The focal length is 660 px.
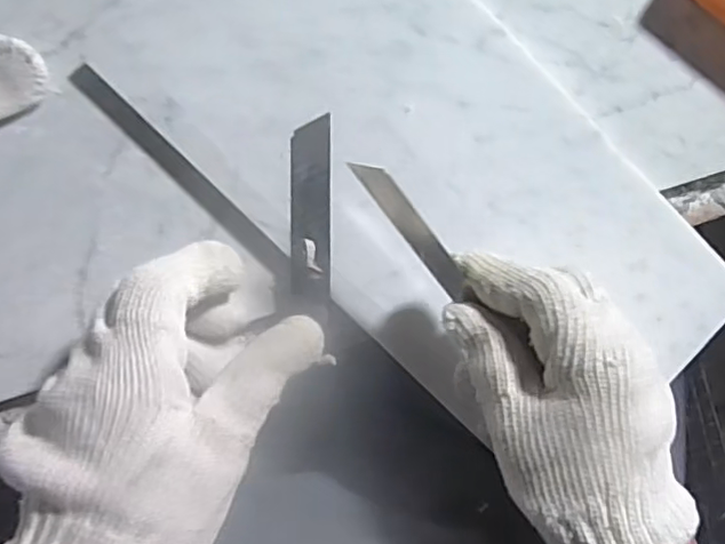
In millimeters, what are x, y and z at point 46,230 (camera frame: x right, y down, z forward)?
(-139, -19, 341)

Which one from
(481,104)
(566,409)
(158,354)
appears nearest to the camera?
(566,409)

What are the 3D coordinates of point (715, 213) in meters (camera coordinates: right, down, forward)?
(0.198, -0.033, 0.338)

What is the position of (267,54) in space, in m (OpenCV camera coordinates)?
(-0.041, -0.102, 0.325)

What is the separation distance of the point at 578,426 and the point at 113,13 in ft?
0.916

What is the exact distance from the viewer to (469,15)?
0.315 m

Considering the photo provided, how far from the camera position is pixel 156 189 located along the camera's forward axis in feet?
1.100

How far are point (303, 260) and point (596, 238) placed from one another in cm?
14.2

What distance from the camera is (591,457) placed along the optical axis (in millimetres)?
232

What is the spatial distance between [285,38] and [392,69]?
51 millimetres

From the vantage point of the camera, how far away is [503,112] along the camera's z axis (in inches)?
12.39

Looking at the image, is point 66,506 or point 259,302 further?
point 259,302

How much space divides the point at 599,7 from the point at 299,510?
0.970ft

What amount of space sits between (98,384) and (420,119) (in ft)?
0.570

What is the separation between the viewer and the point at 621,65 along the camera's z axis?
0.325m

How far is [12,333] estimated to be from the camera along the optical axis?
1.115 ft

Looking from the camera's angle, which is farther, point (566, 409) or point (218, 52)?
point (218, 52)

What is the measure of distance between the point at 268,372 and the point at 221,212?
9.0cm

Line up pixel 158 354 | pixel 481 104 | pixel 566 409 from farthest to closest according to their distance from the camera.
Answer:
pixel 481 104 > pixel 158 354 > pixel 566 409

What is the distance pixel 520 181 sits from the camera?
314 millimetres

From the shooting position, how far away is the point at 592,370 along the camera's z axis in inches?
9.16

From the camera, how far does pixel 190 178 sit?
331 millimetres
